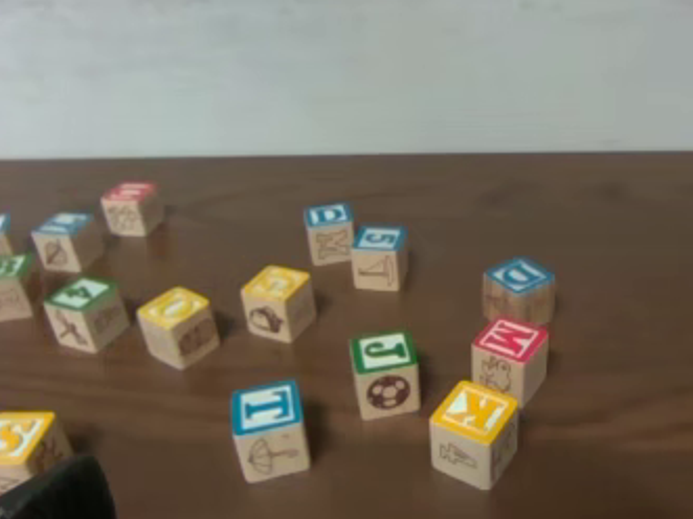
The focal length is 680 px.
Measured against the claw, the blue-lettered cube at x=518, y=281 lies right.
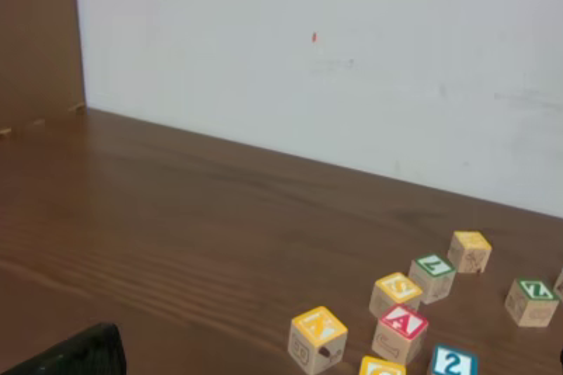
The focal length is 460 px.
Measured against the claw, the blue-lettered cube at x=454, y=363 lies right.
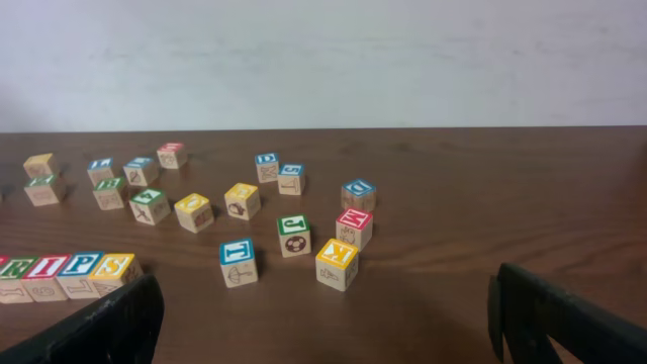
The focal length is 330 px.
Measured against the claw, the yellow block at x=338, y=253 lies right.
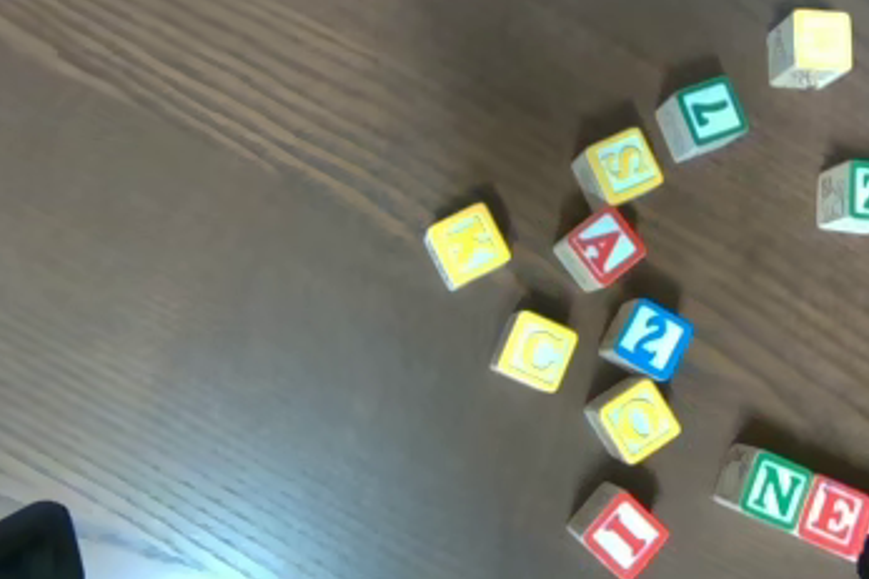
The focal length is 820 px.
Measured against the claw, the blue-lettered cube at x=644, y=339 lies right.
